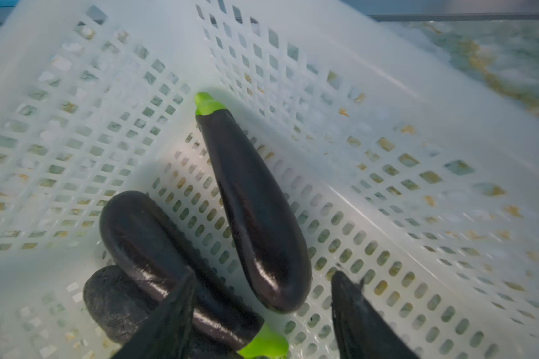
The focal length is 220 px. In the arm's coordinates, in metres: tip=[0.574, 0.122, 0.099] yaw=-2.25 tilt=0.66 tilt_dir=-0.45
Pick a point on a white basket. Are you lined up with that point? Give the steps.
White basket: at (36, 111)
Spot straight below the gripper: (268, 264)
Offset right in the picture ≈ -0.130 m
Offset up in the picture ≈ 0.080 m
Picture right, in the arm's axes = (cos(yaw), sin(yaw)) = (cos(-2.25), sin(-2.25)) = (-0.628, -0.778)
Picture up, in the arm's axes = (-sin(yaw), cos(yaw)) = (0.778, -0.628)
Move = offset right × picture right + offset up × picture up = -0.130 × (-0.628, -0.778) + 0.080 × (0.778, -0.628) = (0.144, 0.051) m
Target = tip + move = (0.574, 0.122) + (0.144, 0.051) = (0.718, 0.173) m
Distance to move = √(0.144² + 0.051²) = 0.153 m
Lined up (within 0.02 m)? 0.153 ≥ 0.02, so no
